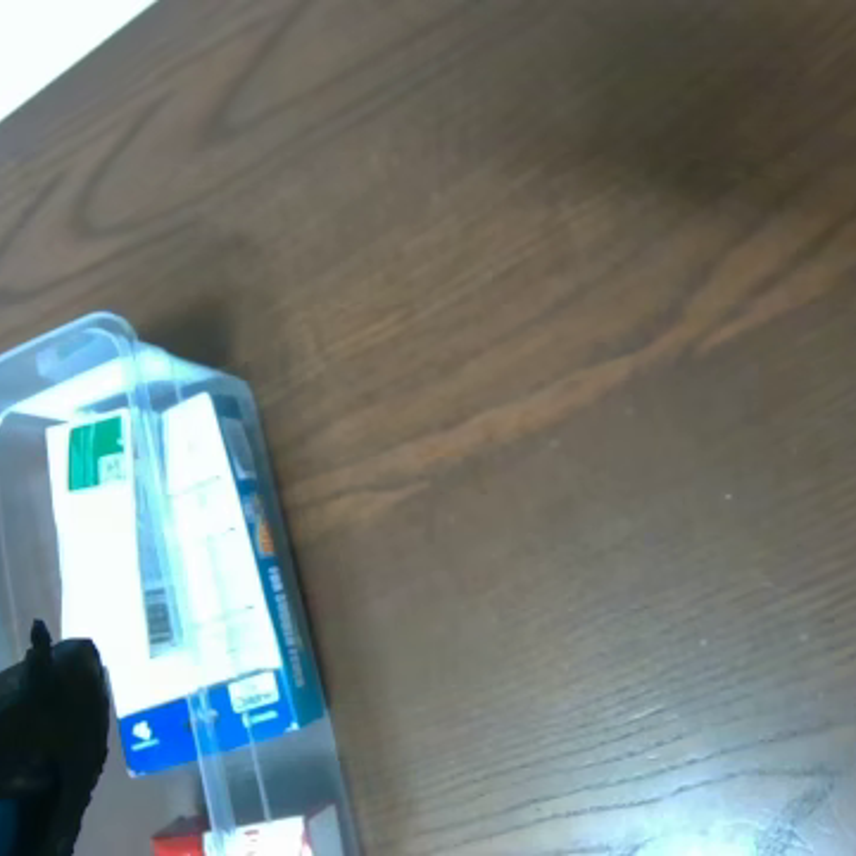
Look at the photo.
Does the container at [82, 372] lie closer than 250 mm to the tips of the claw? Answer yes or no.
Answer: no
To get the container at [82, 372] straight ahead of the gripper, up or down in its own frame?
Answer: down
